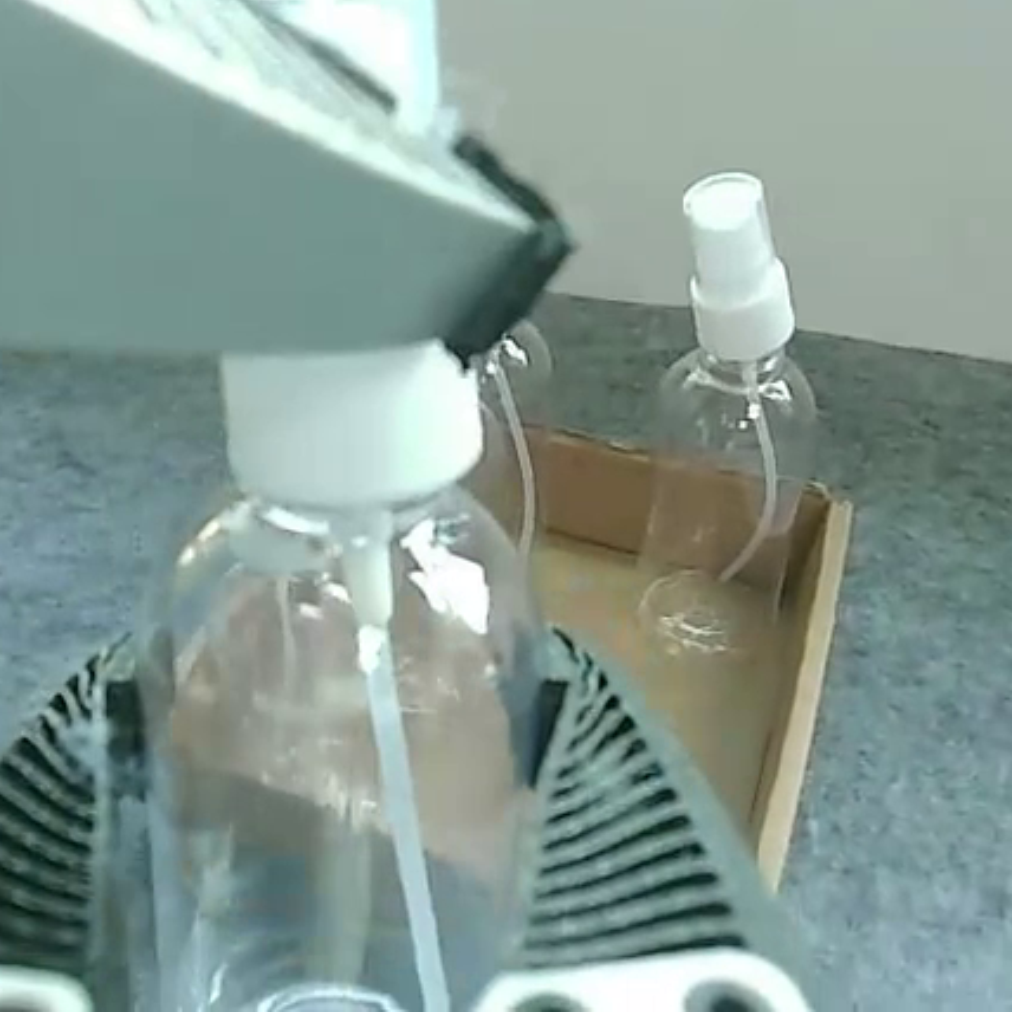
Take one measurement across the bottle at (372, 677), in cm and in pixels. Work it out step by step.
Physical span ≈ 4.0 cm
Edges: (140, 677), (540, 677)
Apparent span = 540 - 140 = 400 px
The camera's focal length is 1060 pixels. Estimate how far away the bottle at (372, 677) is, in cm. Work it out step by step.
Distance = focal length × physical span / apparent span = 1060 × 4.0 / 400 = 10.6 cm
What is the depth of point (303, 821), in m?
0.10
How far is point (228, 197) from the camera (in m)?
0.06
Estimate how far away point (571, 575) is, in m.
0.35
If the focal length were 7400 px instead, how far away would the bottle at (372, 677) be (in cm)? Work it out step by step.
Distance = focal length × physical span / apparent span = 7400 × 4.0 / 400 = 74.0 cm
